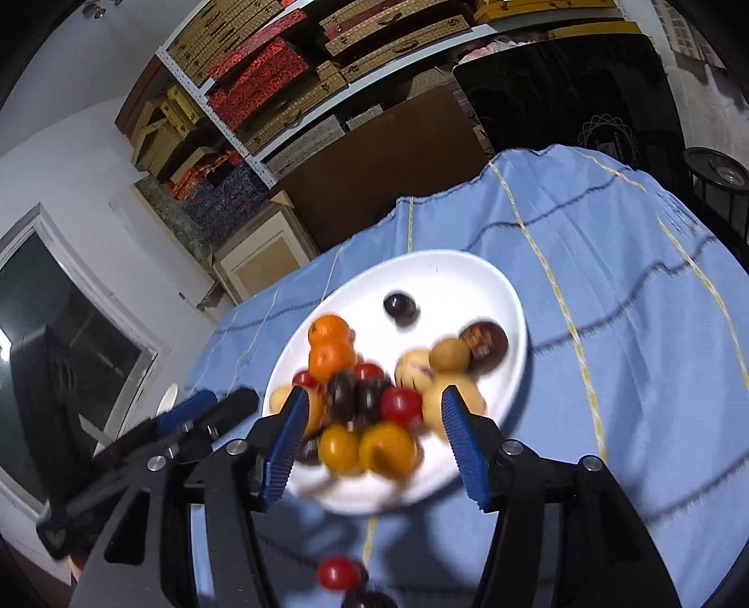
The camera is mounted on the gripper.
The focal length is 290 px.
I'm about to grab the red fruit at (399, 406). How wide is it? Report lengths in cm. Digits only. 3
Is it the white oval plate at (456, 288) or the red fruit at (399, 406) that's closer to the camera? red fruit
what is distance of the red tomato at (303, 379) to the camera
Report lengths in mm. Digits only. 270
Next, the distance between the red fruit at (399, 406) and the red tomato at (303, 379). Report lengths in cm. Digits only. 13
